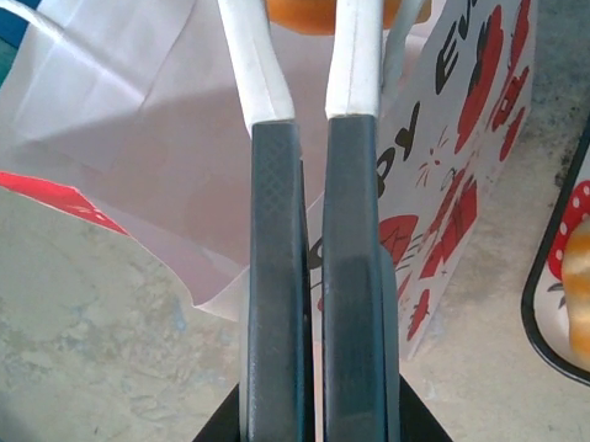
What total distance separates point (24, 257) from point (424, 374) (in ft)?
1.444

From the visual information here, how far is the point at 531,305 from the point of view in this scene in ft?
1.014

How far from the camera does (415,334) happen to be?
32.0cm

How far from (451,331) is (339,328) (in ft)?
0.963

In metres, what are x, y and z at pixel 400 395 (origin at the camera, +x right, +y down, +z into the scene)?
(0.017, 0.028, 0.075)

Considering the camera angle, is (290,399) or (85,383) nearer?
(290,399)

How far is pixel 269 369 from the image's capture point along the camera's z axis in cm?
7.0

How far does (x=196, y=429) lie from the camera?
396mm

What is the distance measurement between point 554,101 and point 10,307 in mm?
556

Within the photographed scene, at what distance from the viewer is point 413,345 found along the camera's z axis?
1.075ft

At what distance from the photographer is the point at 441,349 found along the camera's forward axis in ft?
1.104

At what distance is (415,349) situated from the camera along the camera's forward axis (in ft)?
1.112

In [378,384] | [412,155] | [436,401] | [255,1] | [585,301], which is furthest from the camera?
[436,401]

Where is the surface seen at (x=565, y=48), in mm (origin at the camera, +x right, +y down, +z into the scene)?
(206, -131, 358)

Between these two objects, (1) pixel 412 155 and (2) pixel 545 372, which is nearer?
(1) pixel 412 155

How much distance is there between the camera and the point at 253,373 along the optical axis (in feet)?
0.230

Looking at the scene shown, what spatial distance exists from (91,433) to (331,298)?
450mm

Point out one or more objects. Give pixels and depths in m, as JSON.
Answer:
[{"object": "tray", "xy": [579, 203], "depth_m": 0.316}]
